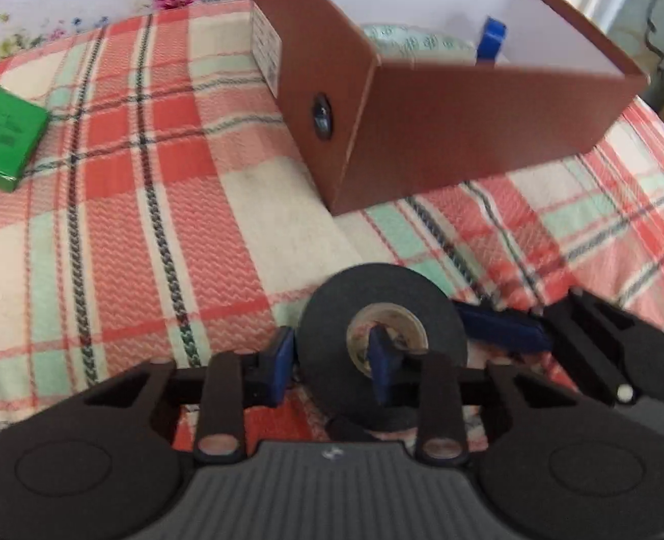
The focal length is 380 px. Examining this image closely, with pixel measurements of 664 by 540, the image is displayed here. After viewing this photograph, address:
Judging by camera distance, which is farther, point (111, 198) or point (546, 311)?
point (111, 198)

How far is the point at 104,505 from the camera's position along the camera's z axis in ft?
0.142

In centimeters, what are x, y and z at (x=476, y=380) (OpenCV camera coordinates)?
(3.8, 3.0, 9.3)

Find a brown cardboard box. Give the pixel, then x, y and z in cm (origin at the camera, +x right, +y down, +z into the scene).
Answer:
(442, 124), at (5.3, -6.9, 16.7)

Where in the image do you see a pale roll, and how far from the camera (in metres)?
(416,45), 0.258 metres

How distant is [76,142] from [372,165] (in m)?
0.196

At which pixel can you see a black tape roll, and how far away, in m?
(381, 307), 0.159 m

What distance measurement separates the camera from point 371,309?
0.520 feet

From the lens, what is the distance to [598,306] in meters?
0.152

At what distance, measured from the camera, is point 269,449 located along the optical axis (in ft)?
0.205

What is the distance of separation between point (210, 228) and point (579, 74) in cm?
22.5

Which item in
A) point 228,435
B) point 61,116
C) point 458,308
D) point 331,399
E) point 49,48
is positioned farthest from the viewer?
point 49,48

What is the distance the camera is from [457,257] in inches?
8.28

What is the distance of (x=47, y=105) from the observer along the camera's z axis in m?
0.213

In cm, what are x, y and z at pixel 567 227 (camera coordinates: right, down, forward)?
(17.4, -2.9, 24.1)

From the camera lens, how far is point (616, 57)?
0.227m

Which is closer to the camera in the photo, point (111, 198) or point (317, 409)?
point (317, 409)

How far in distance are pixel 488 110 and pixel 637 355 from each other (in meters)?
0.137

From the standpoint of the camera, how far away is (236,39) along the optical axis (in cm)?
28.0
